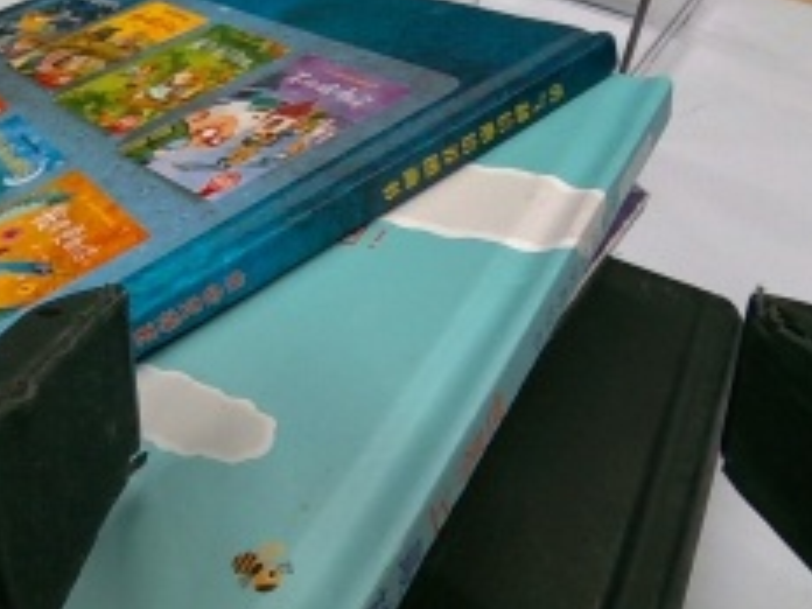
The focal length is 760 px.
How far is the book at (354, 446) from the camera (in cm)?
11.0
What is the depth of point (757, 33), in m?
0.35
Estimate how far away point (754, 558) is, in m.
0.18
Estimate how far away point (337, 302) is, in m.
0.12
